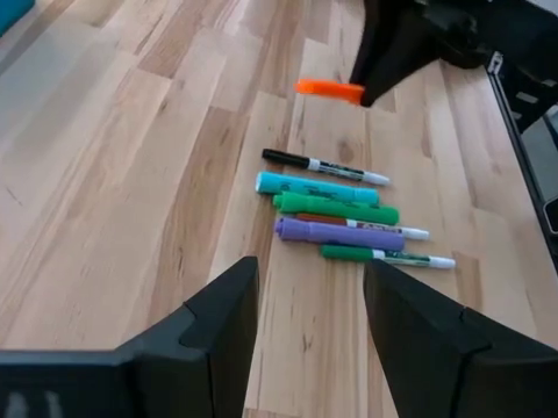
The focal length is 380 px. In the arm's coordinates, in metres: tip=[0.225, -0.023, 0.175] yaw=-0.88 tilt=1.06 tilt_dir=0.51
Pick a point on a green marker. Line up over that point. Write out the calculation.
Green marker: pixel (290, 202)
Going straight down, the gripper lands at: (218, 409)
Error right in the image ≈ 0.042 m
Error up in the image ≈ 0.164 m
Image right, in the arm's axes = (cos(yaw), sin(yaw)) = (cos(-0.88), sin(-0.88)) = (0.637, -0.771)
Image up, in the arm's axes = (-sin(yaw), cos(yaw)) = (0.771, 0.637)
Move = error right × image right + error up × image up = 0.042 × (0.637, -0.771) + 0.164 × (0.771, 0.637) = (0.153, 0.072) m
Target = tip + move = (0.225, -0.023) + (0.153, 0.072) = (0.378, 0.049) m
Distance to move = √(0.153² + 0.072²) = 0.169 m
Lined up before the move (within 0.02 m)? 0.169 ≥ 0.02, so no
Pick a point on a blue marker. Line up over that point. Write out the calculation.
Blue marker: pixel (274, 184)
Going straight down, the gripper lands at: (218, 409)
Error right in the image ≈ 0.027 m
Error up in the image ≈ 0.180 m
Image right, in the arm's axes = (cos(yaw), sin(yaw)) = (cos(-0.88), sin(-0.88)) = (0.637, -0.771)
Image up, in the arm's axes = (-sin(yaw), cos(yaw)) = (0.771, 0.637)
Move = error right × image right + error up × image up = 0.027 × (0.637, -0.771) + 0.180 × (0.771, 0.637) = (0.156, 0.094) m
Target = tip + move = (0.225, -0.023) + (0.156, 0.094) = (0.381, 0.071) m
Distance to move = √(0.156² + 0.094²) = 0.182 m
Lined up before the move (within 0.02 m)? 0.182 ≥ 0.02, so no
